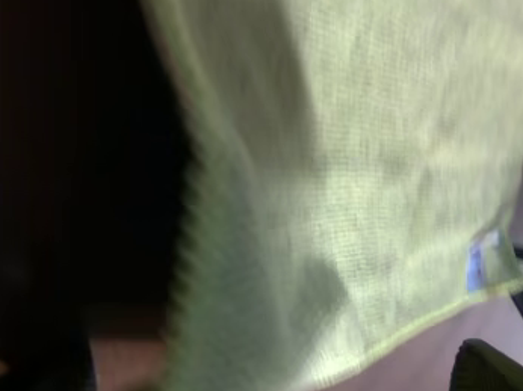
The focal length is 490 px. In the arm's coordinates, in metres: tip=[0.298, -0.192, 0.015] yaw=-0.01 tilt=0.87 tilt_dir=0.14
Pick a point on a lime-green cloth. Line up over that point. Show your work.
Lime-green cloth: pixel (355, 30)
Going straight down, the gripper lands at: (242, 349)
Offset right in the picture ≈ 0.059 m
Offset up in the picture ≈ 0.060 m
Picture right, in the arm's axes = (cos(yaw), sin(yaw)) = (cos(-0.01), sin(-0.01)) = (1.000, -0.010)
Picture up, in the arm's axes = (-sin(yaw), cos(yaw)) = (0.010, 1.000)
Move = offset right × picture right + offset up × picture up = 0.059 × (1.000, -0.010) + 0.060 × (0.010, 1.000) = (0.060, 0.059) m
Goal = tip + move = (0.298, -0.192) + (0.060, 0.059) = (0.358, -0.133) m
Distance to move = √(0.060² + 0.059²) = 0.084 m
Lined up to begin with (within 0.02 m)? 0.084 ≥ 0.02, so no
